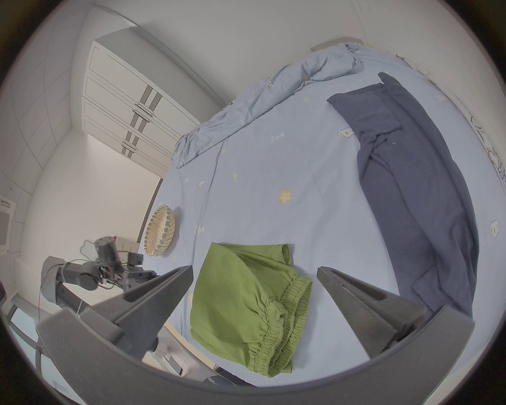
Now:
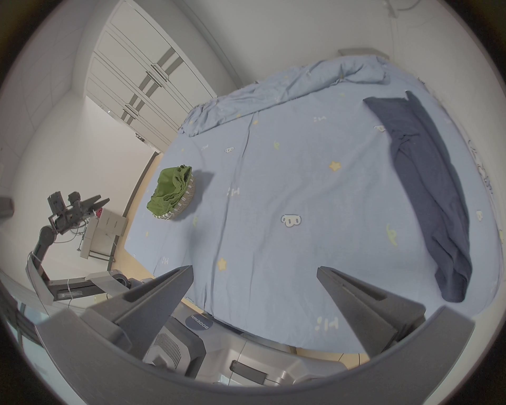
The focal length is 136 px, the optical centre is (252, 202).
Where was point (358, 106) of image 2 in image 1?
[321, 110]
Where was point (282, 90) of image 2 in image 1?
[245, 110]
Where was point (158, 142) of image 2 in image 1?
[159, 171]
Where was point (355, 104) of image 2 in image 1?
[318, 108]
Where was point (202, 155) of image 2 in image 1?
[183, 190]
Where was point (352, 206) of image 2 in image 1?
[298, 248]
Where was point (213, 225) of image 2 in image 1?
[186, 261]
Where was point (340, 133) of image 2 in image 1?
[296, 152]
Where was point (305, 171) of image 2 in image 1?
[254, 206]
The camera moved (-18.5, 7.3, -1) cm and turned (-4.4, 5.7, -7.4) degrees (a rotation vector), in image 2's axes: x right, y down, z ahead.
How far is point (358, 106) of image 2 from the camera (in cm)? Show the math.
Match in image 1: (321, 110)
Lens distortion: too large to triangulate
Depth by eye ≈ 38.5 cm
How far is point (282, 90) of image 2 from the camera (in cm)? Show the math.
Match in image 1: (245, 110)
Lens distortion: too large to triangulate
Depth by eye ≈ 57.8 cm
